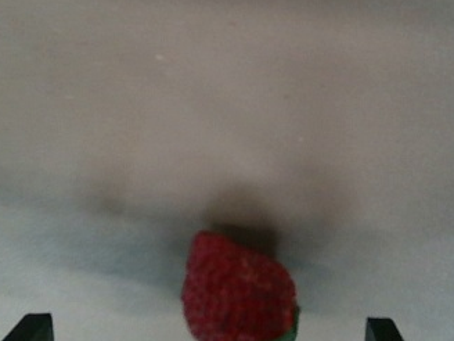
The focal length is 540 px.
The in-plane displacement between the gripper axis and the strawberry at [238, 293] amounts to 0.8 centimeters right and 2.1 centimeters up.
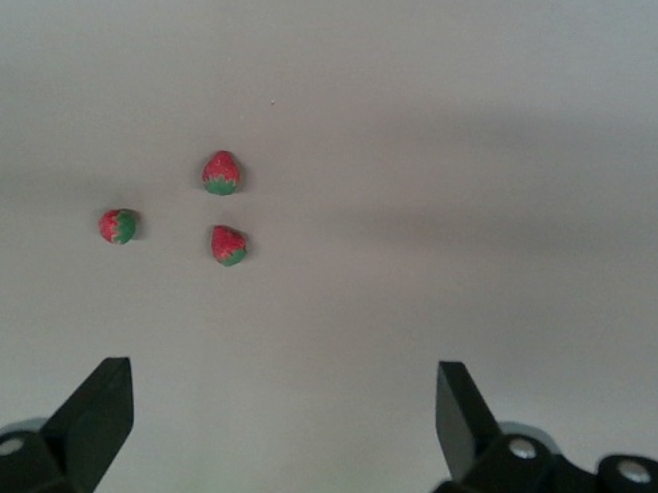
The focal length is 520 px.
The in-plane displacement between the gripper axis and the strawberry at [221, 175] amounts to 7.5 centimeters left and 3.4 centimeters up.
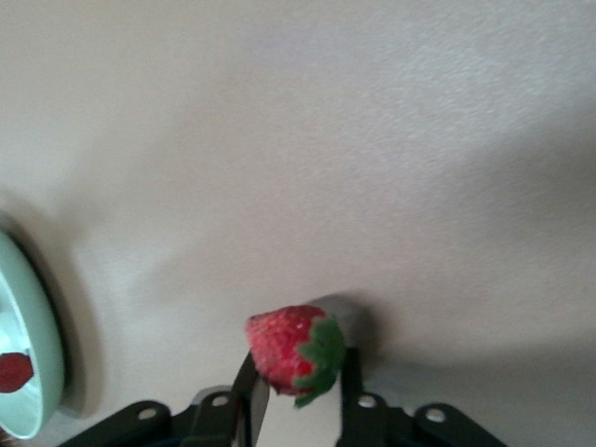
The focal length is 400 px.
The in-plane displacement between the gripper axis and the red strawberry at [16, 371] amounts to 24.0 centimeters left and 7.4 centimeters down.
